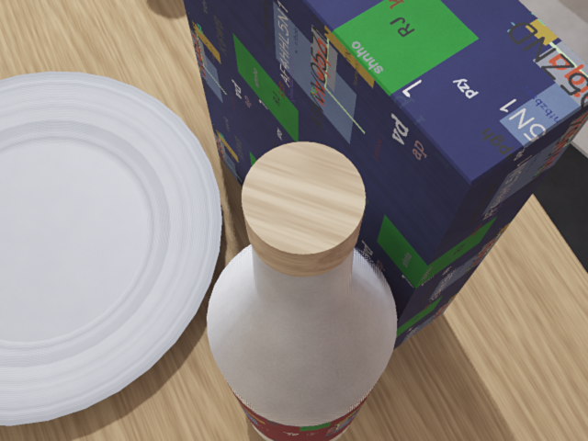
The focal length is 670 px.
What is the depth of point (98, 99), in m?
0.511
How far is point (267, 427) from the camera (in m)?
0.326
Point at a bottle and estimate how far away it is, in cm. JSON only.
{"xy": [301, 299], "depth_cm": 19.1}
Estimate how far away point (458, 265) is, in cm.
31.8
